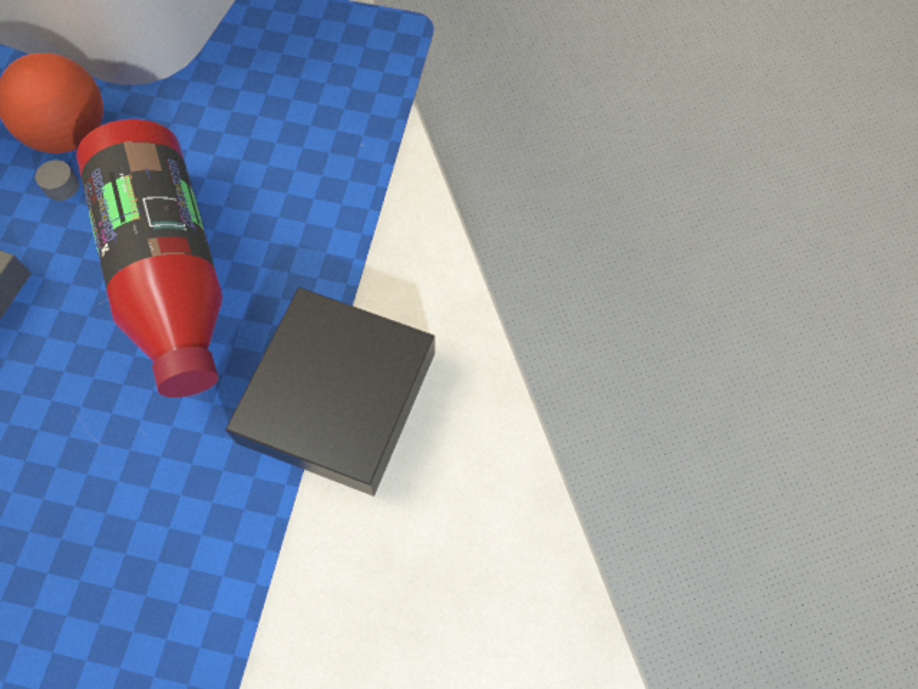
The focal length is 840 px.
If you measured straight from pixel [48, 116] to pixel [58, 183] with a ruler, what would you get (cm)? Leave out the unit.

3.9

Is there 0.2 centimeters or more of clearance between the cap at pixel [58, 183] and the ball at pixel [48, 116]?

yep

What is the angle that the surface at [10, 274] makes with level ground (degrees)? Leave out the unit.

89

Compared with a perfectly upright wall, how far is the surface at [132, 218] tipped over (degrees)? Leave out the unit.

87

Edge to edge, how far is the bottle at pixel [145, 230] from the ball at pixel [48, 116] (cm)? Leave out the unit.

2.2

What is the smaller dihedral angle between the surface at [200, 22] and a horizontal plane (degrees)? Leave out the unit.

90

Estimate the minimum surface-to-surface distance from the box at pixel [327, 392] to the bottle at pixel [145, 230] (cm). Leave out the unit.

1.6

